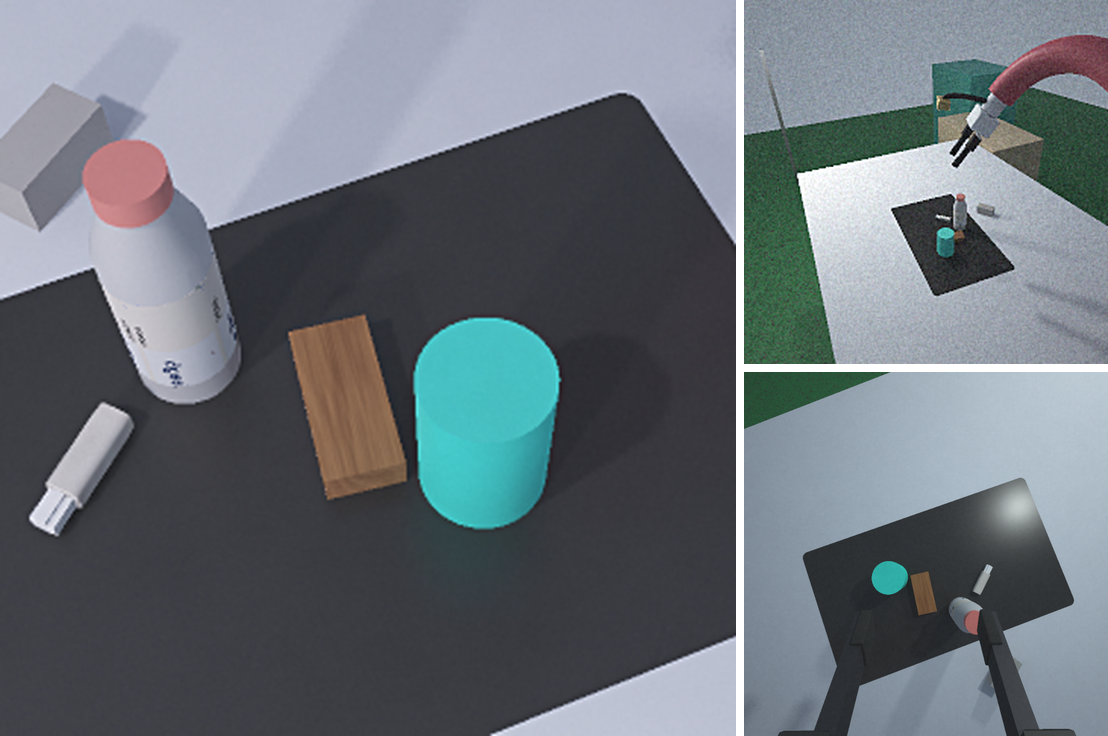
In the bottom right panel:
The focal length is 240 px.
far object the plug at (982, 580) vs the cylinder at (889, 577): The plug
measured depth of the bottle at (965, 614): 33 centimetres
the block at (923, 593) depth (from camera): 43 centimetres
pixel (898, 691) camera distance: 43 centimetres
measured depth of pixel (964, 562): 45 centimetres
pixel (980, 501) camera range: 47 centimetres
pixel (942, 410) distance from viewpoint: 48 centimetres
